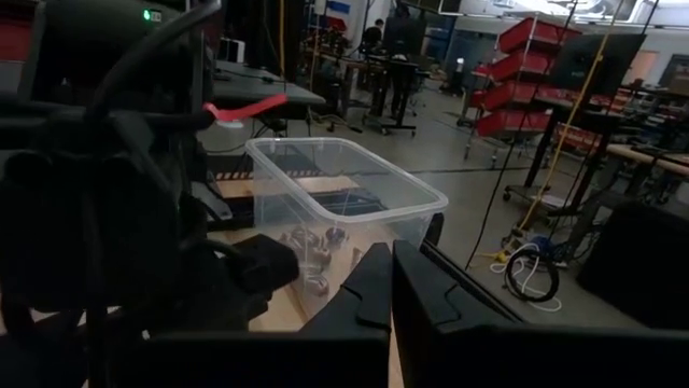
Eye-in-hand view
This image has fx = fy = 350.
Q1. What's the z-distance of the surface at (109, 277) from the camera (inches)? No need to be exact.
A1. 5

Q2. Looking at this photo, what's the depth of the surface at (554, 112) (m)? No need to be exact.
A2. 3.10

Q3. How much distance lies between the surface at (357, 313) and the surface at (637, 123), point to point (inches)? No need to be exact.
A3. 125

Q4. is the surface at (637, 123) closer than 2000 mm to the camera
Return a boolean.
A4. False

